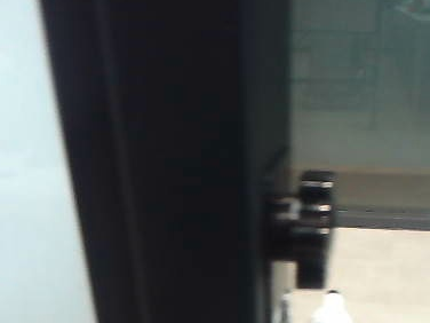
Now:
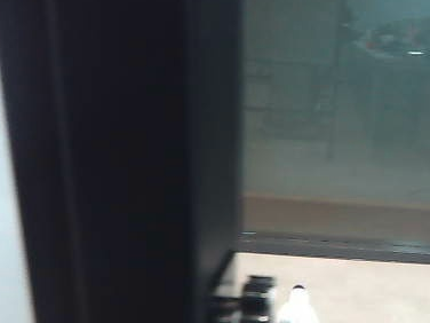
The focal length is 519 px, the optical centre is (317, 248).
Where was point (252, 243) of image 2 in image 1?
hidden
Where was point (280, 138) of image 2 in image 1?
[322, 109]
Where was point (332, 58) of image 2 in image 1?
[373, 24]
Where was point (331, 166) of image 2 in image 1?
[374, 136]
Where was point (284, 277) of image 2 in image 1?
hidden
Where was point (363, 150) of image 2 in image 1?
[407, 118]
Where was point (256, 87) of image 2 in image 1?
[297, 59]
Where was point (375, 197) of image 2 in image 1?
[420, 166]
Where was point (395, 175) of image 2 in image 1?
out of view
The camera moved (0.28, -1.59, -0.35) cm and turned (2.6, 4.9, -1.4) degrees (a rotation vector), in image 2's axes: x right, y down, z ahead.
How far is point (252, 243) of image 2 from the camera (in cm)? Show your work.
Match in image 1: hidden, so can't triangulate
Depth ~ 222.0 cm
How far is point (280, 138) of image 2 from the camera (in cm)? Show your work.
Match in image 1: (322, 109)
Lens distortion: small
With the camera's turn undone = (322, 109) rotated by (-2.6, -4.9, 1.4) degrees = (281, 133)
Shift in y = 133 - 138 = -5 px, too small to triangulate
Depth ~ 206.0 cm
